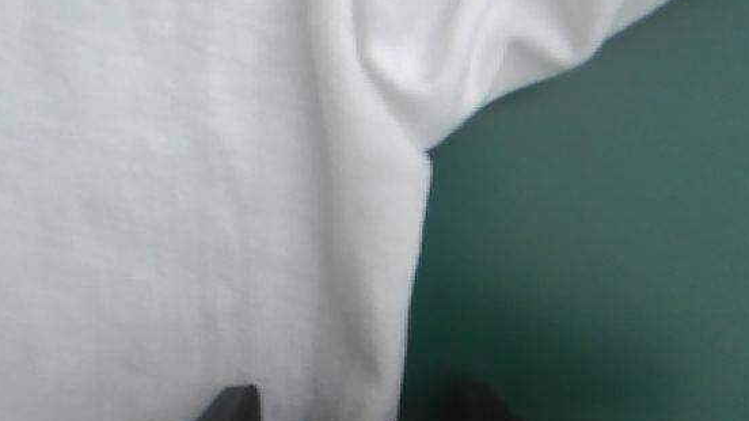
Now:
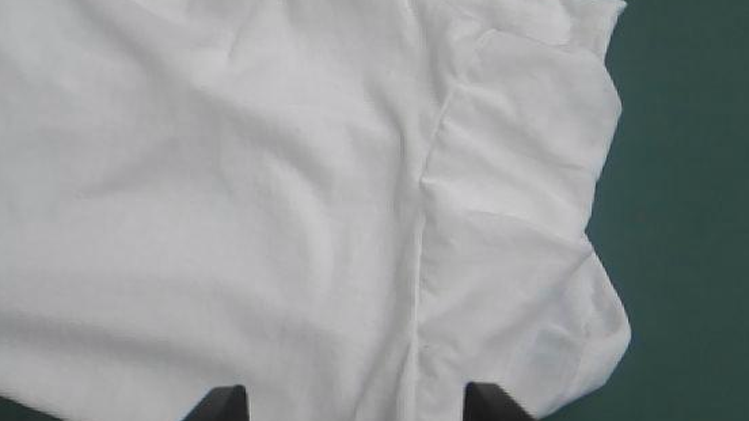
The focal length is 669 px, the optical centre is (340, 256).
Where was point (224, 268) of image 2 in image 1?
out of view
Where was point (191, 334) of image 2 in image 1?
out of view
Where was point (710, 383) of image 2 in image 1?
out of view
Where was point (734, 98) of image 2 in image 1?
out of view
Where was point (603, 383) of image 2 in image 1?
out of view
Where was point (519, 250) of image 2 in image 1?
out of view
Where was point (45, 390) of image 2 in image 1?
out of view
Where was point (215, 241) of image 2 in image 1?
out of view
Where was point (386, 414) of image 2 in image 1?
out of view
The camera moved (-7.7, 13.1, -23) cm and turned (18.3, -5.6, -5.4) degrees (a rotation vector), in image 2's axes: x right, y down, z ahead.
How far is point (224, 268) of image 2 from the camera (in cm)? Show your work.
Match in image 1: out of view, so can't triangulate
Estimated depth ≈ 33.8 cm
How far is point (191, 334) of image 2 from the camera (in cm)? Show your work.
Match in image 1: out of view, so can't triangulate
Estimated depth ≈ 34.0 cm
